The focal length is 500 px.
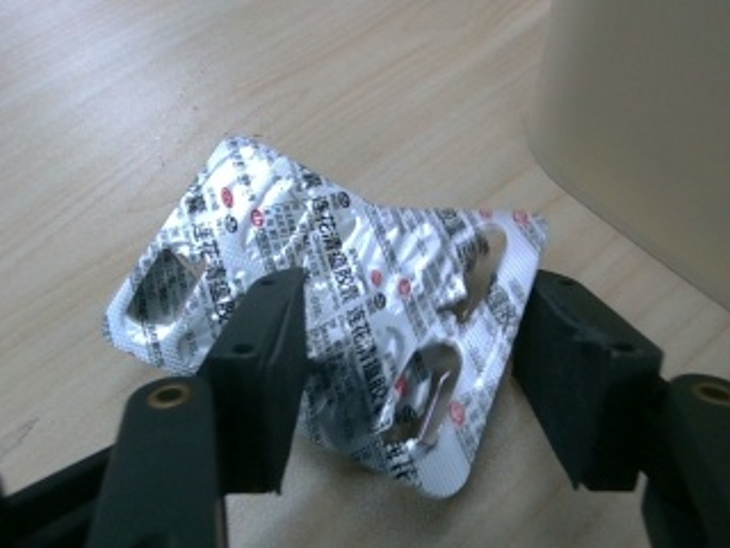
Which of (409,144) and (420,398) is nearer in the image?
(420,398)

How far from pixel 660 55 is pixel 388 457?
8.3 cm

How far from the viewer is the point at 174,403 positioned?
6.4 cm

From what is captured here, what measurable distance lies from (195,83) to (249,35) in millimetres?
25

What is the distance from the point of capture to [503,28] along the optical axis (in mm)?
154

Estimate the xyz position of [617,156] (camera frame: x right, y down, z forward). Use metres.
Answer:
(0.054, -0.025, 0.105)

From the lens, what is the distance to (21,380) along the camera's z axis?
0.121 meters

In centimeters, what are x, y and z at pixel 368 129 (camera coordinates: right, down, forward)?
(0.1, -4.2, 14.3)

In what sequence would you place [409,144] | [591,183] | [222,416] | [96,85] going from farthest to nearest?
[96,85]
[409,144]
[591,183]
[222,416]

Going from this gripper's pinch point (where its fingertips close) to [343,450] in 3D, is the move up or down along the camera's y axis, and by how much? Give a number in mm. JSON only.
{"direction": "down", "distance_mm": 26}

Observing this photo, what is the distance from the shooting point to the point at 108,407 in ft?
0.381

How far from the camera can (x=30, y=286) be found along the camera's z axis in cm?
13.2

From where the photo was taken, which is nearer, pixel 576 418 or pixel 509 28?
pixel 576 418

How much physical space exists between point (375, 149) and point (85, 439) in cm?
10.2

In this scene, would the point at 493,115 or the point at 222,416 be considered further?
the point at 493,115

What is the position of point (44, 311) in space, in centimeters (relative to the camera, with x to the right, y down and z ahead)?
(-8.2, 1.0, 12.9)

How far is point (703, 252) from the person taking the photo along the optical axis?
10.4cm

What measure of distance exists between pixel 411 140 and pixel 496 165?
25mm

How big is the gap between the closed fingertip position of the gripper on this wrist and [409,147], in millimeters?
50

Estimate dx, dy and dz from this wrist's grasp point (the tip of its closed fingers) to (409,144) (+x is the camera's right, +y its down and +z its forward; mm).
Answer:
(0, -44, 26)

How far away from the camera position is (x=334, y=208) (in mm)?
95

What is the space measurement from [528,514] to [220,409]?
6.7cm

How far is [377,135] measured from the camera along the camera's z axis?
142 millimetres

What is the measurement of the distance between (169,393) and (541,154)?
0.106m

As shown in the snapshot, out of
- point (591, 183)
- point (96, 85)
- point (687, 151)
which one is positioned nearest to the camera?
point (687, 151)

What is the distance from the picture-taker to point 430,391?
83mm

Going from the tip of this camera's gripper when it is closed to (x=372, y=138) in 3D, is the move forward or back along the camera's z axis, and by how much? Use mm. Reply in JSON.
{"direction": "forward", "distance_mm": 28}
